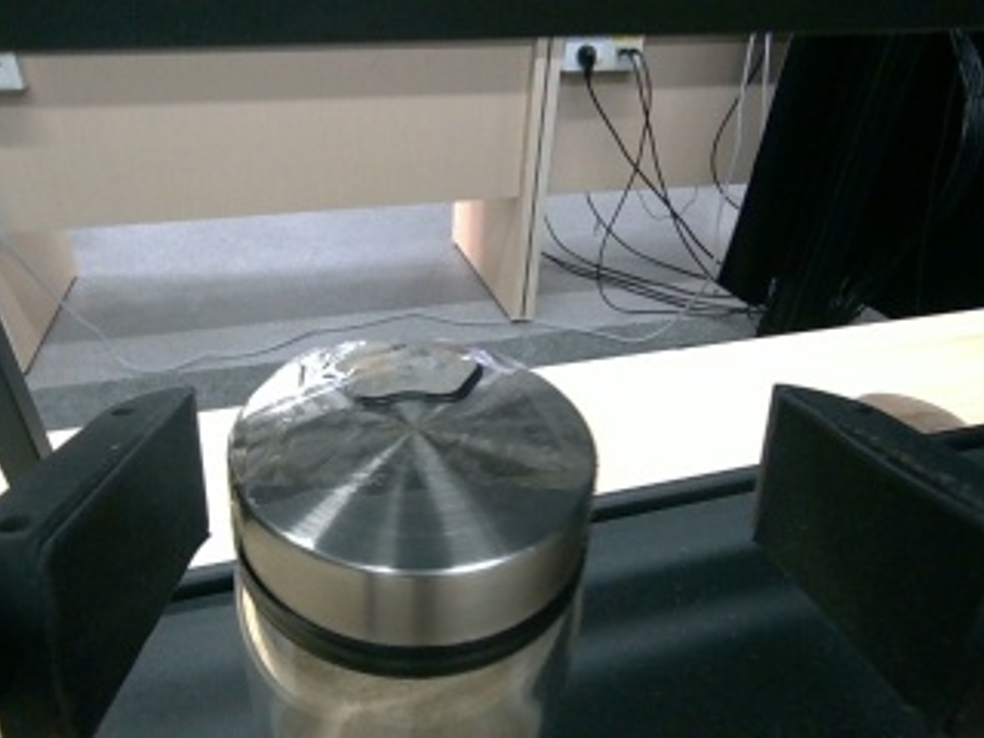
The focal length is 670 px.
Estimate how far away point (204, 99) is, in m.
1.282
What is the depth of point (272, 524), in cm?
8.3
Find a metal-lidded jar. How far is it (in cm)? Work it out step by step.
Pixel: (416, 508)
Opposite edges: (235, 539), (588, 539)
Apparent size = 588 - 235 = 353 px
Physical size ≈ 4.8 cm
Depth = focal length · physical size / apparent size = 670 · 4.8 / 353 = 9.1 cm
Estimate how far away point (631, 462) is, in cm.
27.8
